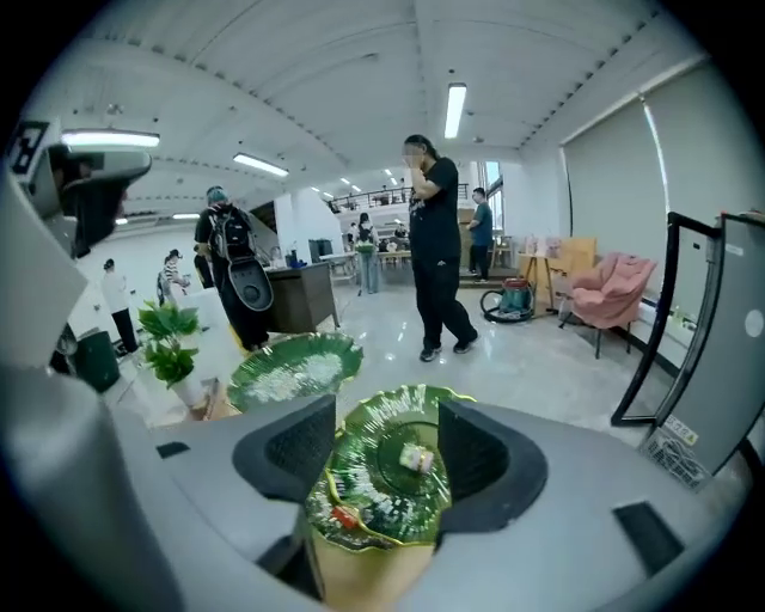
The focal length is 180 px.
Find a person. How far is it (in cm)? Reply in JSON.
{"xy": [435, 240], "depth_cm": 103.5}
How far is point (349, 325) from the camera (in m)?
2.12
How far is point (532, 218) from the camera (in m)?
2.79
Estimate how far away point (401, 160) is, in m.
3.15
